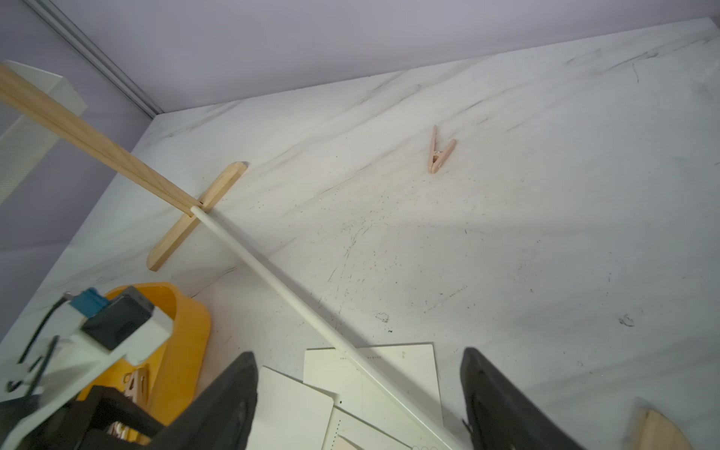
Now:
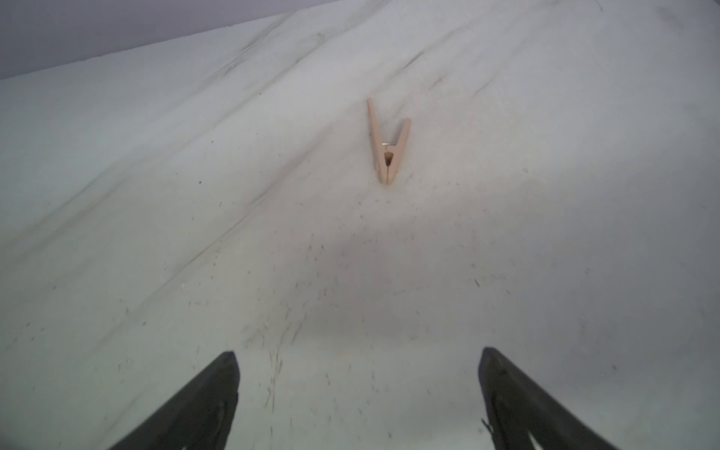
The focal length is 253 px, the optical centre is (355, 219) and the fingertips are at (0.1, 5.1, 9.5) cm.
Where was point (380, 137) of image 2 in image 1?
[435, 148]
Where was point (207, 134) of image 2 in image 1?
[344, 134]
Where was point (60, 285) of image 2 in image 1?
[271, 189]
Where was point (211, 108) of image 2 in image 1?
[349, 121]
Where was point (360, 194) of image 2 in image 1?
[415, 176]
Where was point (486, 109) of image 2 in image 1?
[510, 141]
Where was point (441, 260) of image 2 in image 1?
[449, 217]
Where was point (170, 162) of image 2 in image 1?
[325, 145]
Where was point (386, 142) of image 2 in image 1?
[438, 151]
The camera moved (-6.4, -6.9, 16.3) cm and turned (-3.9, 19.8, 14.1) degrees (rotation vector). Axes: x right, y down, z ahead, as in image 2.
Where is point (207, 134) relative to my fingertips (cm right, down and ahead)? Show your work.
In image 1: (344, 134)
Lens distortion: small, but non-square pixels can throw off triangulation
Depth by eye ≈ 23.8 cm
Right of the camera ≈ -14.0 cm
Down from the camera ≈ -7.5 cm
From the fingertips = (right, down, depth) - fingertips = (-14.0, -7.5, 23.8) - (0.1, 5.1, 9.5) = (-14.1, -12.6, 14.3) cm
If I closed now, would that point be between the fingertips? no
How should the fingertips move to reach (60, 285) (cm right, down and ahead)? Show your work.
In image 1: (271, 189)
Lens distortion: small
Corrected for the turn = (271, 189) rotated by (3.9, -19.8, -14.1) degrees = (147, 202)
Parallax in x = 147 - 60 = 87 px
Pixels from centre = 147 - 355 = -208 px
Depth = (focal length · move right - pixels from centre · move ahead) / parallax = (253 · (-6.4) - (-208) · 16.3) / 87 = (-1619.2 - (-3390.4)) / 87 = 1771.2 / 87 = 20.4 cm
Right of the camera ≈ -23.9 cm
Down from the camera ≈ 5.0 cm
From the fingertips = (right, down, depth) - fingertips = (-23.9, 5.0, 20.4) - (0.1, 5.1, 9.5) = (-24.0, -0.1, 10.9) cm
If I closed now, would that point be between the fingertips? no
